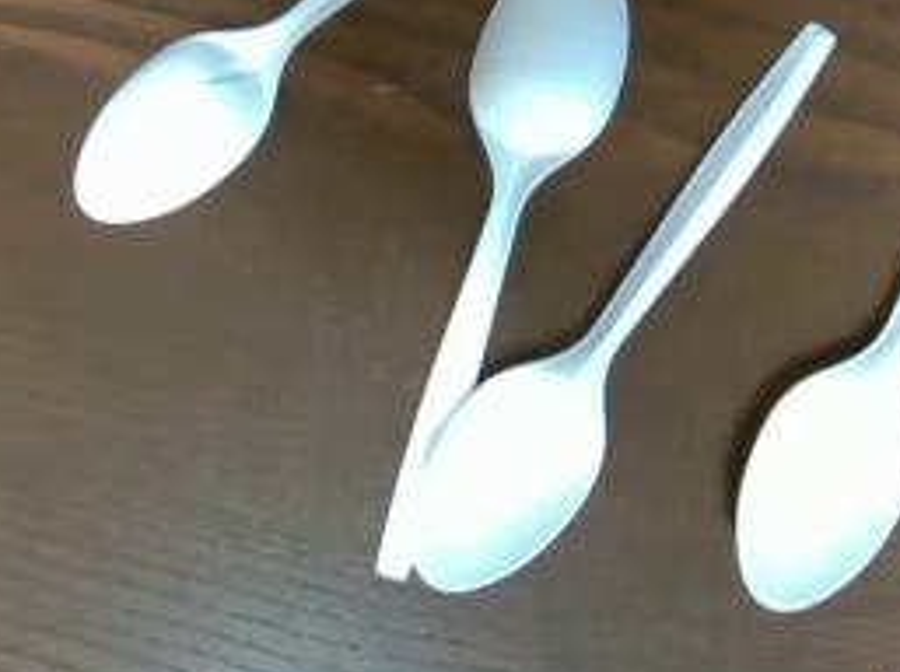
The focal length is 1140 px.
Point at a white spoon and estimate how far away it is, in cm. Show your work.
Position in the image: (513, 463)
Edge pixels: (425, 575), (786, 124)
Apparent size = sqrt((786 - 425)**2 + (575 - 124)**2) = 578 px
Actual size ~ 14.5 cm
Distance = focal length * actual size / apparent size = 1140 * 14.5 / 578 = 28.6 cm
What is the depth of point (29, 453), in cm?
30.0
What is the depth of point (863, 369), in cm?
27.6
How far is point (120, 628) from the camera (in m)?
0.30
